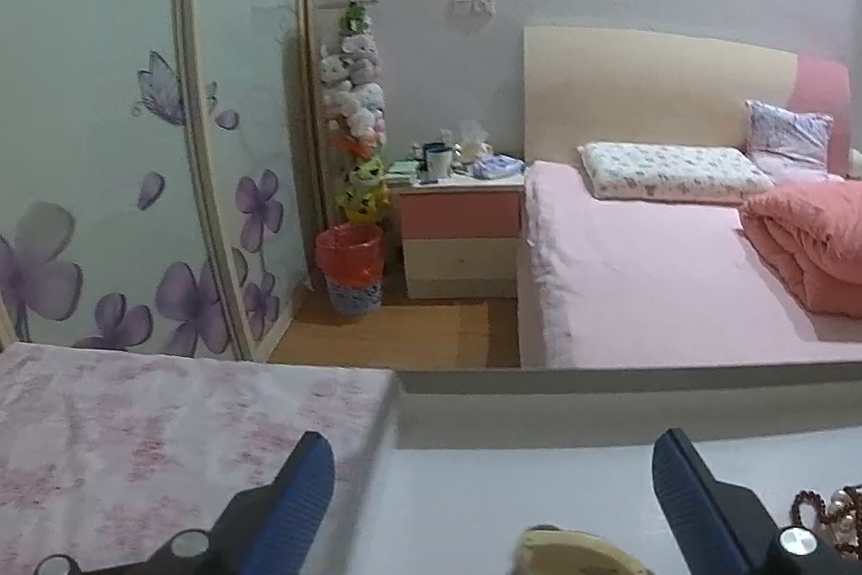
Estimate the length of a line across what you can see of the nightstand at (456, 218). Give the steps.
True size ≈ 45.3 cm
Opposite edges: (456, 176), (458, 297)
Size in pixels = √((458 - 456)² + (297 - 176)²) = 121 px
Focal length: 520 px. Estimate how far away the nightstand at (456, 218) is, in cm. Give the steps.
Distance from the camera = focal length · true size / size in pixels = 520 · 45.3 / 121 = 194.7 cm
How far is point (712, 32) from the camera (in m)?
1.76
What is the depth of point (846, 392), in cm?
26.1
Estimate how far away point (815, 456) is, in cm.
23.6
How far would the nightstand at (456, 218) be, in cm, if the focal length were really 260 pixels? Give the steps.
Distance from the camera = focal length · true size / size in pixels = 260 · 45.3 / 121 = 97.3 cm
